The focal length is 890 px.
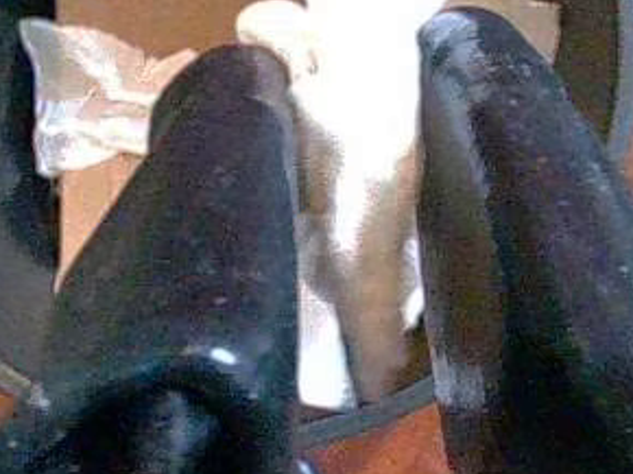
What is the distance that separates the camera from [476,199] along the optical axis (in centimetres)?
6.7

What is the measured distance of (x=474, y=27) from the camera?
0.091 metres

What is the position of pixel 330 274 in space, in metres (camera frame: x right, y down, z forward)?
(0.002, 0.004, 0.092)

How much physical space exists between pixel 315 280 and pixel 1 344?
256 mm

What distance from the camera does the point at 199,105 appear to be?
0.243 feet

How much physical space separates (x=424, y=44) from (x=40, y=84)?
348mm

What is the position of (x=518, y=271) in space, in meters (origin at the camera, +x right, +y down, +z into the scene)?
(0.014, 0.002, 0.060)

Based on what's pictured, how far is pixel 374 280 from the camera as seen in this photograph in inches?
3.64

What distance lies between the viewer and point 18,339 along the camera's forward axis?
13.14 inches

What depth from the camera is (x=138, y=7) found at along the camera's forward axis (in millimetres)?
395

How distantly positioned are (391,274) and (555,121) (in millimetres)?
25

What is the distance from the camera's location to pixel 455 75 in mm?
80

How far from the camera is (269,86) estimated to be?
7.9cm

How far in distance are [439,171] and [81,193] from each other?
0.349m

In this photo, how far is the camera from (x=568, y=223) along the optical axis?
0.199ft

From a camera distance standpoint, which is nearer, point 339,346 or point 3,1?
point 339,346

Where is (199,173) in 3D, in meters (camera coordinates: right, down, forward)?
(-0.009, -0.005, 0.066)

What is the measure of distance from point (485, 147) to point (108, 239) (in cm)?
3.0

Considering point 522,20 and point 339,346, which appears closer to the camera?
point 339,346
